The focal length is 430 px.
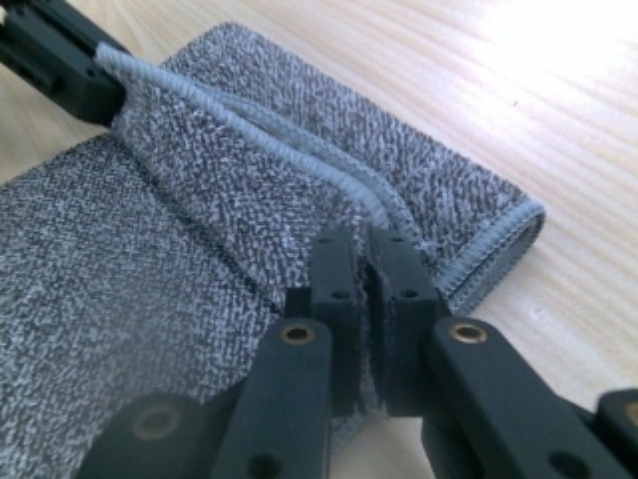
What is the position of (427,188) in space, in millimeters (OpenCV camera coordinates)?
(27, -13, 109)

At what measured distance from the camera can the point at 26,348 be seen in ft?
0.332

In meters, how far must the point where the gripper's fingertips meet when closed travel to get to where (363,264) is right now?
0.018

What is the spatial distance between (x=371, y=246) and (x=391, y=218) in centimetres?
1.3

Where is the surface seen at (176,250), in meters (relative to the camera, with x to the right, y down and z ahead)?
(-0.040, 0.003, 0.122)

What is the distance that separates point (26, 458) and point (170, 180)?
0.080 meters

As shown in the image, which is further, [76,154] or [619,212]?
[76,154]

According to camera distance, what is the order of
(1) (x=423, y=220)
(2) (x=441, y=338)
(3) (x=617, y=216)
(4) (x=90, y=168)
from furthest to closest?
(4) (x=90, y=168), (3) (x=617, y=216), (1) (x=423, y=220), (2) (x=441, y=338)

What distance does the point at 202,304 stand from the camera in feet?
0.344

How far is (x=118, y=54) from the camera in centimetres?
14.7

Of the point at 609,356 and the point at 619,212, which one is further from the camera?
the point at 619,212

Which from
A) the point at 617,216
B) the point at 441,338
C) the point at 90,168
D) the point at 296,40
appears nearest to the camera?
the point at 441,338

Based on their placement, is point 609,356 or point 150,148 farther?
point 150,148

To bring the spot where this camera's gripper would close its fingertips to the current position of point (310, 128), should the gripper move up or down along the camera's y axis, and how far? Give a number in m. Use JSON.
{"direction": "up", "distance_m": 0.042}

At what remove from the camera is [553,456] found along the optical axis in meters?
0.046

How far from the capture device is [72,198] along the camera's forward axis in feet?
0.486

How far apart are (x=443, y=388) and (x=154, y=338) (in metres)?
0.067

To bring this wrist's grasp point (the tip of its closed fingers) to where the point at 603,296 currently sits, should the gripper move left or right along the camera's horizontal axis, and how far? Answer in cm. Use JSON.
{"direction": "right", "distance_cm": 6.8}

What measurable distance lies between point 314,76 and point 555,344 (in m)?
0.119

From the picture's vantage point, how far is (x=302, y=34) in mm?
213

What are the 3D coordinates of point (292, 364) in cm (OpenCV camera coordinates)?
(-0.4, 1.8, 6.2)

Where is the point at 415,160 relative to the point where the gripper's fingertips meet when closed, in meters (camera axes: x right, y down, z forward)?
(0.017, -0.028, 0.004)

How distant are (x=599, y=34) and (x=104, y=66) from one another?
19.6 cm

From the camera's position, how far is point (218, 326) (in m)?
0.100

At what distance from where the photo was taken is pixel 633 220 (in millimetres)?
128

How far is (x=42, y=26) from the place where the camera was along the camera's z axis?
14.1cm

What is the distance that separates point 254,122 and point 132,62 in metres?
0.046
